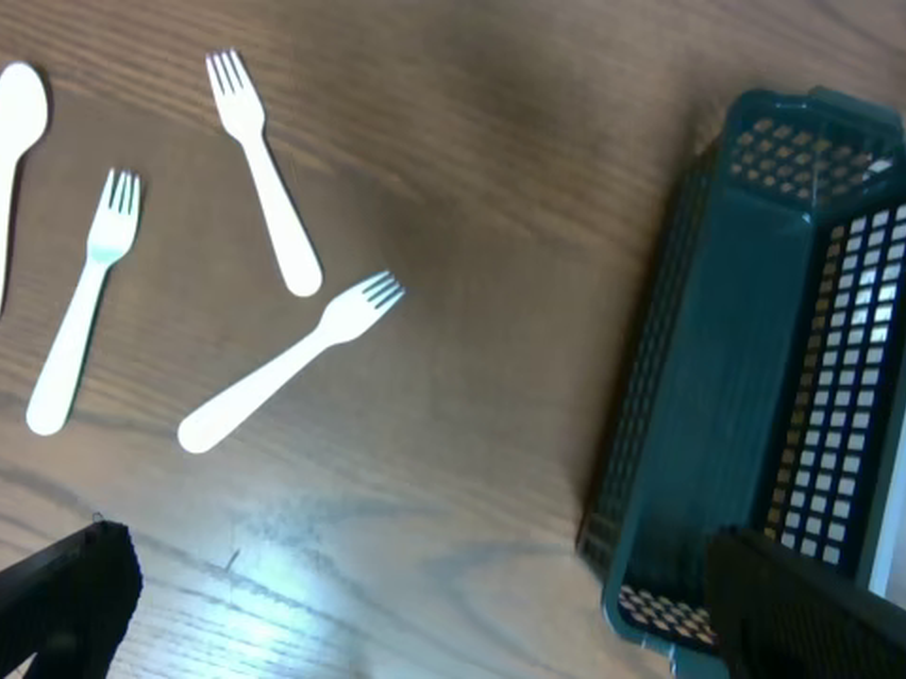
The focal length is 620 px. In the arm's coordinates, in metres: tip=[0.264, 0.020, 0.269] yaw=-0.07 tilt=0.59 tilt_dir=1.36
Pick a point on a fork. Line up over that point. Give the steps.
Fork: at (353, 312)
Going straight down, the gripper lands at: (366, 455)
Gap right in the picture ≈ -0.009 m
Gap up in the picture ≈ 0.087 m
Picture right, in the arm's axes = (cos(yaw), sin(yaw)) = (cos(-0.07), sin(-0.07)) = (0.998, -0.070)
Picture up, in the arm's axes = (-sin(yaw), cos(yaw)) = (0.070, 0.998)
Move = gap right × picture right + gap up × picture up = -0.009 × (0.998, -0.070) + 0.087 × (0.070, 0.998) = (-0.003, 0.087) m
New position = tip + move = (0.264, 0.020) + (-0.003, 0.087) = (0.261, 0.107) m
Distance to move = √((-0.003)² + 0.087²) = 0.087 m
Lined up to begin with (within 0.02 m)? 0.087 ≥ 0.02, so no
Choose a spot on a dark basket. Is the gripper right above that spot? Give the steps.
Dark basket: at (755, 432)
Going straight down, the gripper lands at: (366, 455)
Gap right in the picture ≈ 0.250 m
Gap up in the picture ≈ 0.015 m
Picture right, in the arm's axes = (cos(yaw), sin(yaw)) = (cos(-0.07), sin(-0.07)) = (0.998, -0.070)
Picture up, in the arm's axes = (-sin(yaw), cos(yaw)) = (0.070, 0.998)
Move = gap right × picture right + gap up × picture up = 0.250 × (0.998, -0.070) + 0.015 × (0.070, 0.998) = (0.251, -0.003) m
New position = tip + move = (0.264, 0.020) + (0.251, -0.003) = (0.515, 0.017) m
Distance to move = √(0.251² + (-0.003)²) = 0.251 m
Lined up (within 0.02 m)? 0.251 ≥ 0.02, so no
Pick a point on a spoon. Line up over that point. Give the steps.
Spoon: at (17, 119)
Going straight down, the gripper lands at: (366, 455)
Gap right in the picture ≈ -0.218 m
Gap up in the picture ≈ 0.201 m
Picture right, in the arm's axes = (cos(yaw), sin(yaw)) = (cos(-0.07), sin(-0.07)) = (0.998, -0.070)
Picture up, in the arm's axes = (-sin(yaw), cos(yaw)) = (0.070, 0.998)
Move = gap right × picture right + gap up × picture up = -0.218 × (0.998, -0.070) + 0.201 × (0.070, 0.998) = (-0.203, 0.216) m
New position = tip + move = (0.264, 0.020) + (-0.203, 0.216) = (0.061, 0.236) m
Distance to move = √((-0.203)² + 0.216²) = 0.296 m
Lined up to begin with (within 0.02 m)? 0.296 ≥ 0.02, so no
